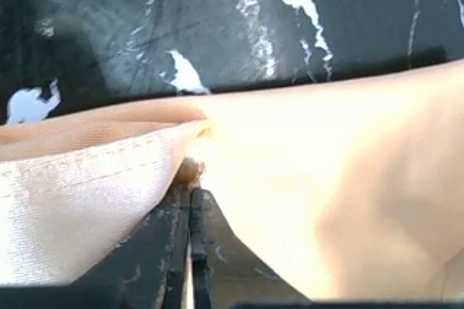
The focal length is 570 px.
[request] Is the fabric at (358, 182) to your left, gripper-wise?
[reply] no
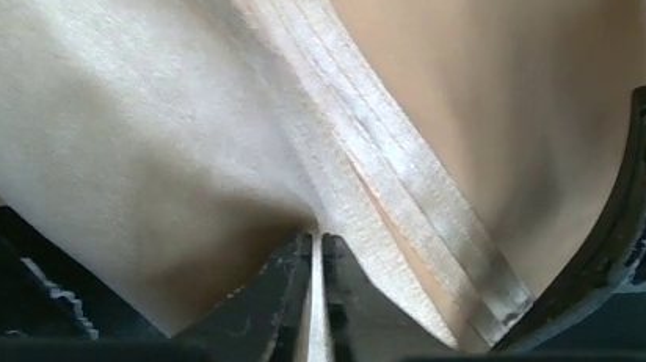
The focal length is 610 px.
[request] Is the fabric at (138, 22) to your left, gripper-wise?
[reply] yes
